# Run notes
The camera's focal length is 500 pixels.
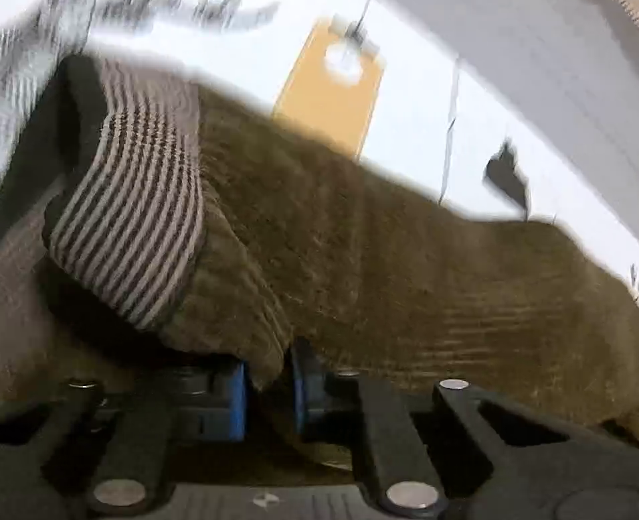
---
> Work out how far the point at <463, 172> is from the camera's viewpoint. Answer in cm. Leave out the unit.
36.2
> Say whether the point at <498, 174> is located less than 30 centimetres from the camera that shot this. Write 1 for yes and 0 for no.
0
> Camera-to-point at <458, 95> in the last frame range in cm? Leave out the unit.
39.6
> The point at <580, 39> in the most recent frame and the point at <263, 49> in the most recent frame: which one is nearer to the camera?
point at <263, 49> in the most recent frame
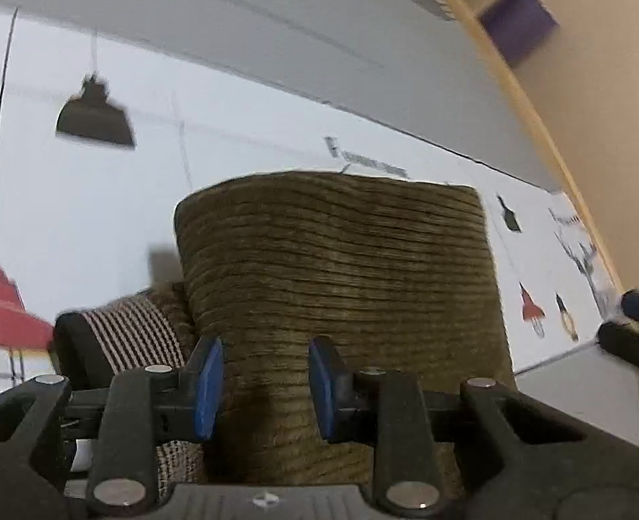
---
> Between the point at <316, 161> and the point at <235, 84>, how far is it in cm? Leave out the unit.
10.4
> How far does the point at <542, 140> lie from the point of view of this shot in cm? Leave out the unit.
109.7
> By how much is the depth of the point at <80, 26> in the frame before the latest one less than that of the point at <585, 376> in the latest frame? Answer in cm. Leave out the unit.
46.7
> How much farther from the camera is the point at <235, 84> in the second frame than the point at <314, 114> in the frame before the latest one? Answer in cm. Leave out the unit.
14.0
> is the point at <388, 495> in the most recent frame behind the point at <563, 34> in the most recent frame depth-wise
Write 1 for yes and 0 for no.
0
